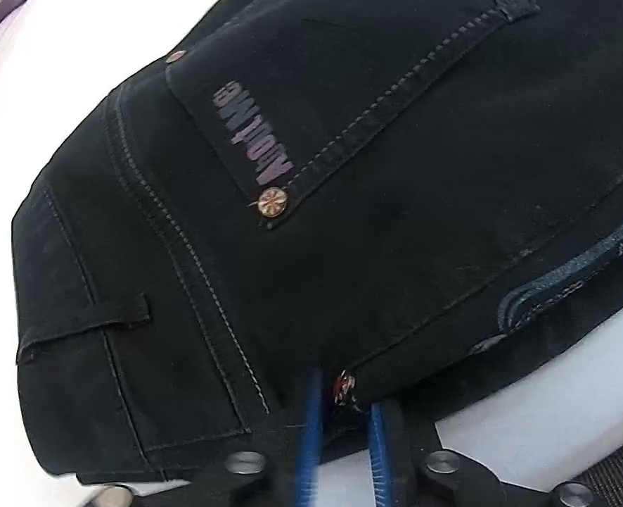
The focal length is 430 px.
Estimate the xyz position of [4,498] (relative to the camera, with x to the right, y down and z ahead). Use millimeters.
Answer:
(-238, 177, 226)

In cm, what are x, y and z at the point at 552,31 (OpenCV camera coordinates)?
(8.3, -8.1, 12.1)

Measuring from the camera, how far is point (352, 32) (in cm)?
14.8

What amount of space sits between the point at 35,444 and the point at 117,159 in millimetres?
142

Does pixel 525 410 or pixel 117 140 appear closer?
pixel 525 410

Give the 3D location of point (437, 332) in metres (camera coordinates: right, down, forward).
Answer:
(0.037, 0.023, 0.121)

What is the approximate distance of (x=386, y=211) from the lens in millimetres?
134

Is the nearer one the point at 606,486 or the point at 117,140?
the point at 606,486

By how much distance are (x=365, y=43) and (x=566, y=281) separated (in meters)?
0.107

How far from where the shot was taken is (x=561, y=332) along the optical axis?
0.377 ft

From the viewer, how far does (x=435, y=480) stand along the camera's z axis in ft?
0.239

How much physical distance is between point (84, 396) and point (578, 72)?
227 mm

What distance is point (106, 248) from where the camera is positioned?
0.175m

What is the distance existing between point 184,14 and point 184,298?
0.266 meters

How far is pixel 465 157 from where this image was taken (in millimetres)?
127

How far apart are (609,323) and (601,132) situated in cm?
6.0

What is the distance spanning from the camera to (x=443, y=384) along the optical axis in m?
0.126

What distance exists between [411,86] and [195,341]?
4.70 inches

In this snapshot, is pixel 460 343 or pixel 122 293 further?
pixel 122 293

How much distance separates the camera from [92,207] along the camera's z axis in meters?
0.180

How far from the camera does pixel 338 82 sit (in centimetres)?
14.7
